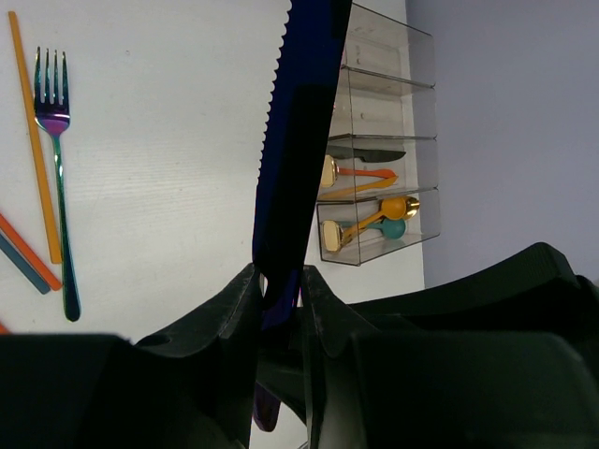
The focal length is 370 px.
camera range to the iridescent fork at (57, 168) (cm): 28.5
depth difference (the point at (538, 149) farther than the point at (295, 79)) (cm): 44.7
nearer item, the black knife at (365, 152) vs the point at (467, 259): black knife at (365, 152)
measured depth of the point at (515, 33) (cm): 55.0
farther item, the point at (315, 36) vs the point at (201, 220): point at (201, 220)
measured distance the point at (201, 220) to the black knife at (365, 152) (cm): 28.6
